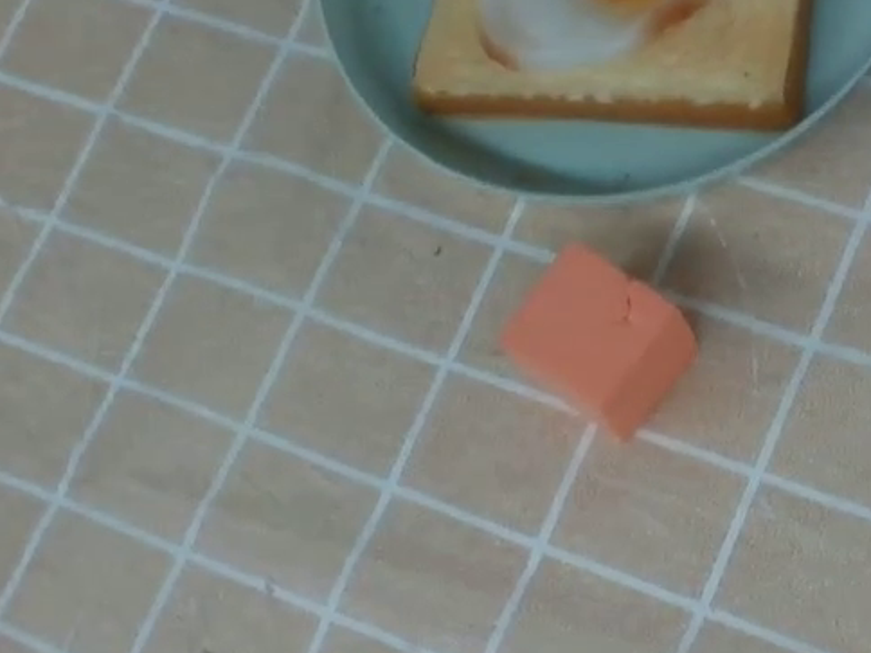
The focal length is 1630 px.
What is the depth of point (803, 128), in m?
0.440
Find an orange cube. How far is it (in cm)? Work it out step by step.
Location: (594, 337)
Opposite edges: (531, 293), (671, 388)
Span in pixels = sqrt((671 - 531)^2 + (388 - 293)^2) = 169 px
Real span: about 4.6 cm
Distance from the camera = focal length * real span / span in pixels = 1630 * 4.6 / 169 = 44.4 cm
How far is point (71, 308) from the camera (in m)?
0.503
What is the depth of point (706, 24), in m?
0.459
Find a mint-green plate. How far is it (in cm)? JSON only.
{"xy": [564, 161], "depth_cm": 47.5}
